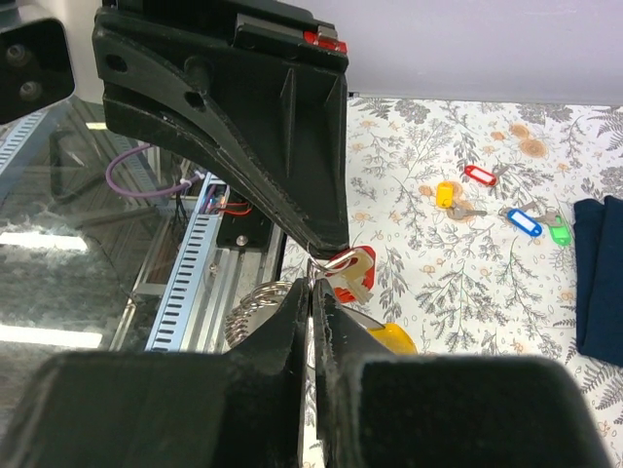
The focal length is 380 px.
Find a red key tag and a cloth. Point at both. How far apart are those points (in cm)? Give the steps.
Red key tag: at (479, 175), depth ~ 55.4 cm
Cloth: at (598, 226), depth ~ 48.0 cm
Gap in the image plane ~ 14.3 cm
Depth gap = 55.4 - 48.0 = 7.4 cm
Total distance = sqrt(gap in the image plane**2 + depth gap**2) = sqrt(14.3**2 + 7.4**2) = 16.1 cm
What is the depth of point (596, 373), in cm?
39.7
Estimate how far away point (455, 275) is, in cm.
46.9
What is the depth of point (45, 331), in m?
0.45
